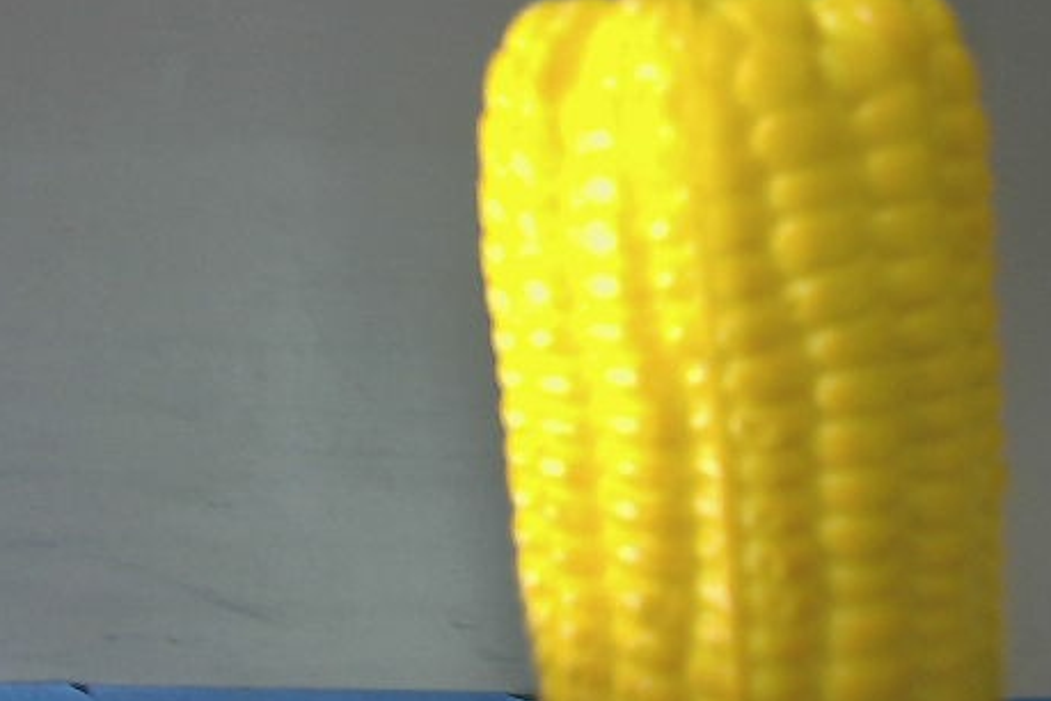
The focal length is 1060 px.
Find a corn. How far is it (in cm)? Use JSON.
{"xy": [736, 221], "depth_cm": 9.7}
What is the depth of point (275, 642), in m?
0.300
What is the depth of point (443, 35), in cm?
27.2
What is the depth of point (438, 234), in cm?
28.1
